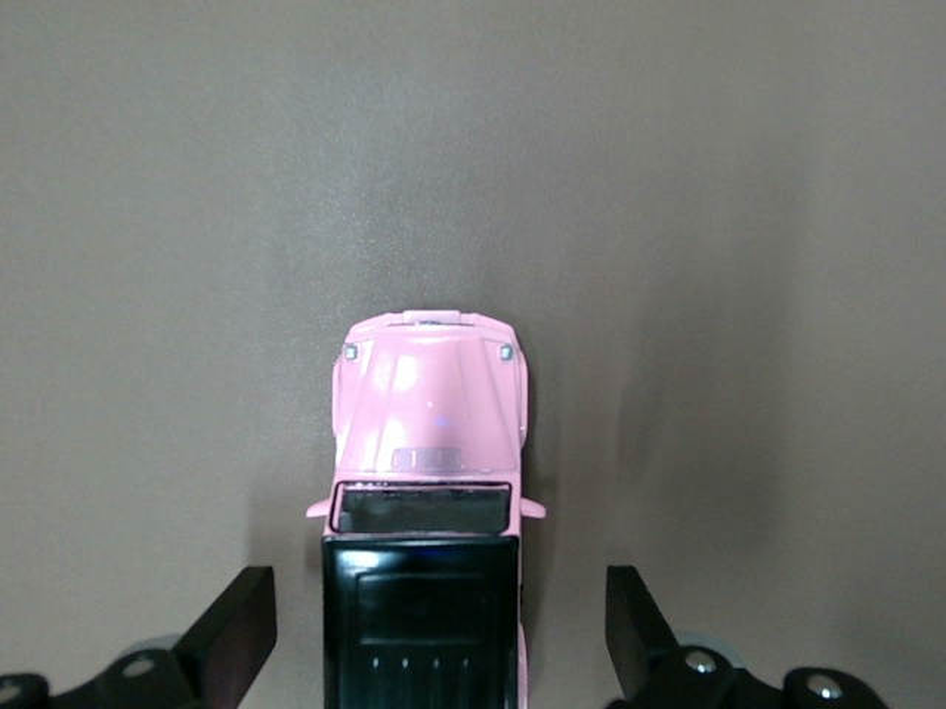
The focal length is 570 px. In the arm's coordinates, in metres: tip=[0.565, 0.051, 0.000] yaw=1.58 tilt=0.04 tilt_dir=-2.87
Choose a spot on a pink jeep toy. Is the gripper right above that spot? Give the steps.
Pink jeep toy: pixel (424, 510)
Where the gripper would land: (441, 577)
Offset right in the image: about -0.001 m
Offset up in the image: about 0.029 m
Image right, in the arm's axes = (cos(yaw), sin(yaw)) = (cos(1.58), sin(1.58)) = (-0.009, 1.000)
Image up, in the arm's axes = (-sin(yaw), cos(yaw)) = (-1.000, -0.009)
Move = offset right * image right + offset up * image up = -0.001 * (-0.009, 1.000) + 0.029 * (-1.000, -0.009) = (-0.029, -0.001) m
Goal = tip + move = (0.565, 0.051) + (-0.029, -0.001) = (0.536, 0.050) m
Length of the move = sqrt((-0.029)^2 + (-0.001)^2) = 0.029 m
Lined up (within 0.02 m)? 0.029 >= 0.02, so no
